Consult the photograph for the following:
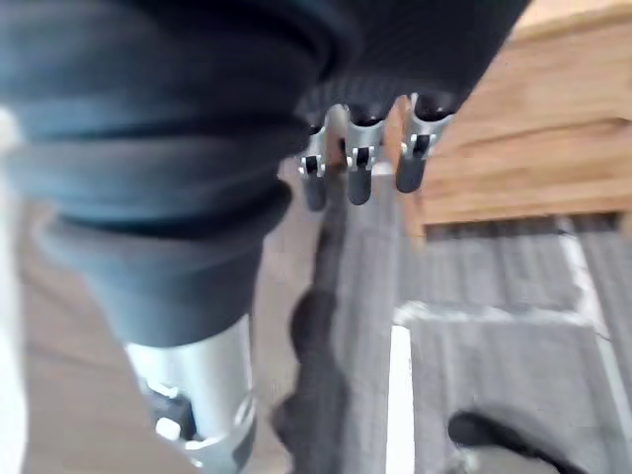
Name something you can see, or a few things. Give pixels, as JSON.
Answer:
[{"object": "wooden cabinet", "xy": [533, 148]}]

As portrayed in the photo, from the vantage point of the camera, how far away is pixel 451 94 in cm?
9.6

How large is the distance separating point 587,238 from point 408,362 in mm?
429

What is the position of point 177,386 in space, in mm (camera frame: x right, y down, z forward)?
(-37, 41, 94)

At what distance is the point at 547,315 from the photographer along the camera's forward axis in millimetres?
597

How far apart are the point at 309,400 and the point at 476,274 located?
1.482 ft

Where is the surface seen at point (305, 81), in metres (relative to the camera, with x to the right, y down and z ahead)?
(0.001, -0.033, 0.061)

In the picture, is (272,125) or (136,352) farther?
(136,352)

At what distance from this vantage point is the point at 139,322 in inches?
3.10

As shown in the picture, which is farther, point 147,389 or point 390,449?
point 390,449

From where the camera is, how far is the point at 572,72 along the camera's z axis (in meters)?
0.354

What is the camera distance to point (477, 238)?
0.707 m

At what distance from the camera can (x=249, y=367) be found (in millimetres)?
106

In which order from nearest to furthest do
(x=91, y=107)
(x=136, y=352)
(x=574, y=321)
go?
(x=91, y=107), (x=136, y=352), (x=574, y=321)

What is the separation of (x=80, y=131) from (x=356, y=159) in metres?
0.136

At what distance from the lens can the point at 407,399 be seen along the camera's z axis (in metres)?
0.614

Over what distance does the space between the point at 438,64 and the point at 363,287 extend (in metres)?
0.703

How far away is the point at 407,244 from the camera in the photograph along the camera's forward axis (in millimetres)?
765
